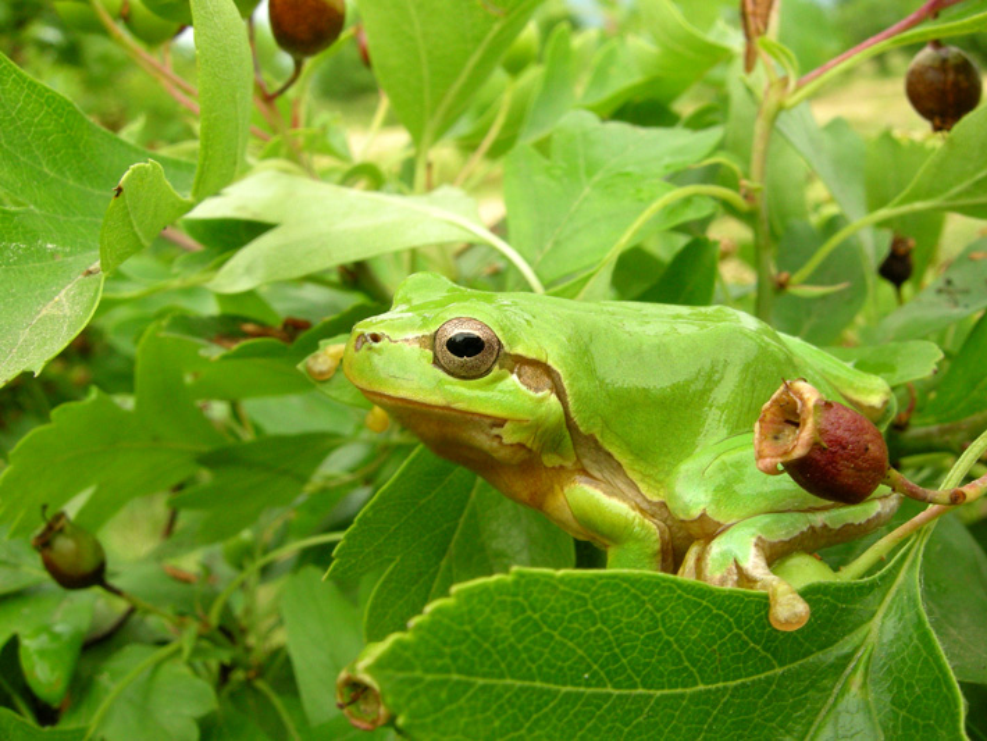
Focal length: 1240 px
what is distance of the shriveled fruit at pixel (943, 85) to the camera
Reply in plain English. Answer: The shriveled fruit at pixel (943, 85) sits 12.9 cm from the camera.
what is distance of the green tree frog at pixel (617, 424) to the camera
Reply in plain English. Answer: The green tree frog at pixel (617, 424) sits 10.2 cm from the camera.
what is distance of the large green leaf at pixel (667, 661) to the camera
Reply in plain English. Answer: The large green leaf at pixel (667, 661) sits 8.4 cm from the camera.
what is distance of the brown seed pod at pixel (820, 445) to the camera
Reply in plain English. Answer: The brown seed pod at pixel (820, 445) sits 8.3 cm from the camera.
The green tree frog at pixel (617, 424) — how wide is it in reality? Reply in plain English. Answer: Measured across, the green tree frog at pixel (617, 424) comes to 2.0 cm.
